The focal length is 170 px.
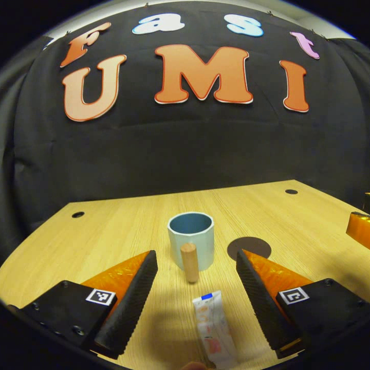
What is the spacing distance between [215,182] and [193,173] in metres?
0.110

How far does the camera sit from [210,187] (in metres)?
0.722

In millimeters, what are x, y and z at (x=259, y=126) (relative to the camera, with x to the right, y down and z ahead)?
(325, -295, 631)

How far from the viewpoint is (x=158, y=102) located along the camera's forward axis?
576 millimetres

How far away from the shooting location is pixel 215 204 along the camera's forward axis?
56.7 centimetres

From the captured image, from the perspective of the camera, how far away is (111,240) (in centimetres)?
38.9

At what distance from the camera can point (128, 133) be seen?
0.618 meters

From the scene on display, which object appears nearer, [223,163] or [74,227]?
[74,227]

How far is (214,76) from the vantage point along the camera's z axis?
0.538 meters

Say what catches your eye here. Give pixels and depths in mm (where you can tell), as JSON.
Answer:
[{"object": "dark round coaster", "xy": [248, 247]}, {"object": "wooden table", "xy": [124, 231], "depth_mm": 432}, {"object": "white toothpaste tube", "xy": [215, 328]}, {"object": "pale blue cup", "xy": [192, 238], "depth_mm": 250}]

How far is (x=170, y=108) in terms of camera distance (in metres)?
0.592

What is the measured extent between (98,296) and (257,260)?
122mm

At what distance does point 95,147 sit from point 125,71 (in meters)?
0.408

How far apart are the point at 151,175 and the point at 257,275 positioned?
637mm

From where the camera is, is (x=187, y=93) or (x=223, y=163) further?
(x=223, y=163)

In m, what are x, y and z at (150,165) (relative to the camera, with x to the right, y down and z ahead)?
(-0.143, -0.094, 0.672)

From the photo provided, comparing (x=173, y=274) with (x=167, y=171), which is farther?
(x=167, y=171)

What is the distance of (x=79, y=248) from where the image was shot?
34.3 cm
